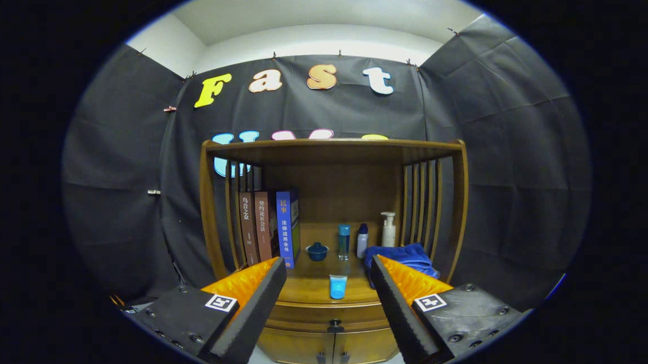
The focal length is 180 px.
Operator: What's the distance from my viewpoint to the surface at column 355, row 176?
[1] 65 centimeters [2] 42 centimeters [3] 102 centimeters
Robot: 1
Operator: How far is the surface at column 426, row 74 to the surface at column 271, row 55?
[1] 122 centimeters [2] 214 centimeters
Robot: 1
Operator: The surface at column 251, row 100 closer than the surface at column 417, row 171?
[1] Yes [2] No
Robot: 2
Operator: Q: distance between the surface at column 356, row 149 and the surface at column 376, row 66?
[1] 119 centimeters [2] 210 centimeters
Robot: 1
